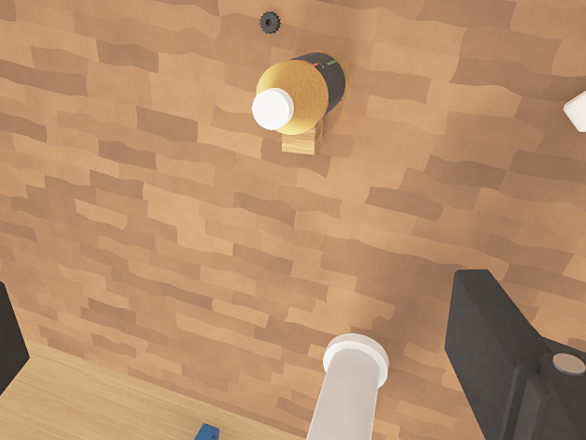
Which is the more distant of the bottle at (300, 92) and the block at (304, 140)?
the block
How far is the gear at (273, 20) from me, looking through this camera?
46.4cm
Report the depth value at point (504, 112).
44.7cm
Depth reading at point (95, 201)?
64.8cm
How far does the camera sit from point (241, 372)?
70.6cm
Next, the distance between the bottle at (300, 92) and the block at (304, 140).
12.3cm
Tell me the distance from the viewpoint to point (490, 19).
41.8cm
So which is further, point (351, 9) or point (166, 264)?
point (166, 264)
